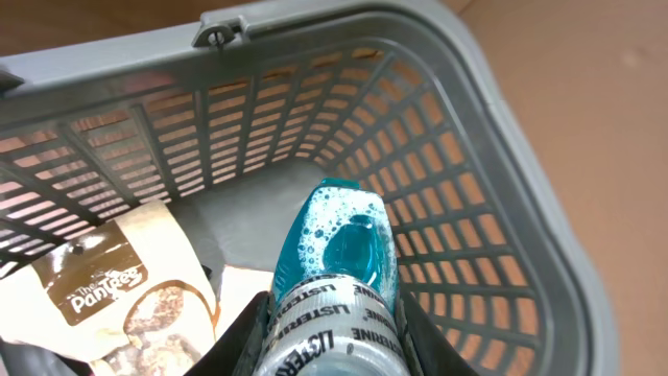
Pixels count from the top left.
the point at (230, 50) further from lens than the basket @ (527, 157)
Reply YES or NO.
NO

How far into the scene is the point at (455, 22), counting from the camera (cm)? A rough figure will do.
23 centimetres

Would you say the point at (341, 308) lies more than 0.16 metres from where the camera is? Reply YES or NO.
NO

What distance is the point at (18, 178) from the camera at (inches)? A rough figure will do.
8 inches

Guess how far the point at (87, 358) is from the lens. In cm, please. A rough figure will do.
29 centimetres

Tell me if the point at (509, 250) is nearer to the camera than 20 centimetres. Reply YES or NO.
NO

